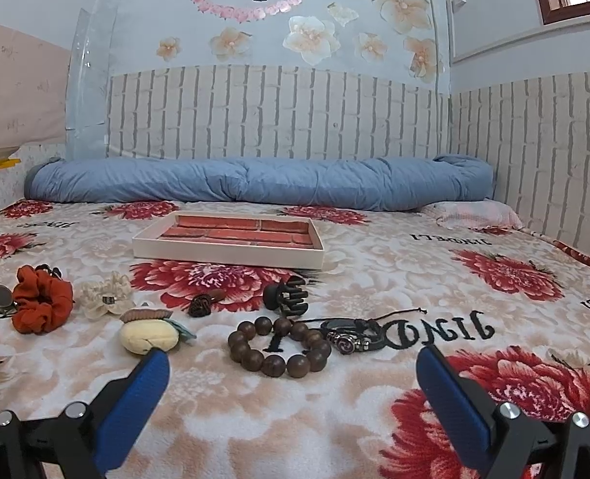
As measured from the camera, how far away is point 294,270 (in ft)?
1.587

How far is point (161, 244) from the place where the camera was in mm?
461

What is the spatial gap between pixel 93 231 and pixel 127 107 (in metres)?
1.025

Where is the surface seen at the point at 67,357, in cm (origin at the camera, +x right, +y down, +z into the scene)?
(-21.7, 10.8, 20.6)

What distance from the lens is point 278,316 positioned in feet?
1.115

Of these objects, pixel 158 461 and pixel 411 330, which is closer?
pixel 158 461

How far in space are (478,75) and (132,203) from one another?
1.648 meters

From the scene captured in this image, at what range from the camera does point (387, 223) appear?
872 mm

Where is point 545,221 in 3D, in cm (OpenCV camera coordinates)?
(90.6, -8.3, 80.2)

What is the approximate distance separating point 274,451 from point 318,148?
1.415 meters

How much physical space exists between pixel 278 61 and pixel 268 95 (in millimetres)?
188

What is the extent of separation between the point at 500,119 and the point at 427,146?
495 millimetres

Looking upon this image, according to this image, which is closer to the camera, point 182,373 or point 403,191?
point 182,373

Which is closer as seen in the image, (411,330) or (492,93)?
(411,330)

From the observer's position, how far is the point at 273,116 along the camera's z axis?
1369mm

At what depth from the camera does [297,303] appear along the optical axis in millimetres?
329

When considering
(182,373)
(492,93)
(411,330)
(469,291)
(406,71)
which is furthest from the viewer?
(406,71)

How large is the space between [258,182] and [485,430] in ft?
3.317

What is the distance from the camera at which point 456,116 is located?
1356 millimetres

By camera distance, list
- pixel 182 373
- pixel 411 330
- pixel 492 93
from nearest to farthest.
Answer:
pixel 182 373
pixel 411 330
pixel 492 93

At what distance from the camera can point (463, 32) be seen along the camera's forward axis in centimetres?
115.2

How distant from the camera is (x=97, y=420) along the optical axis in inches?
2.24

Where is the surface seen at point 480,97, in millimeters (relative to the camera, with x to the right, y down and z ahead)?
(895, -707, 1127)
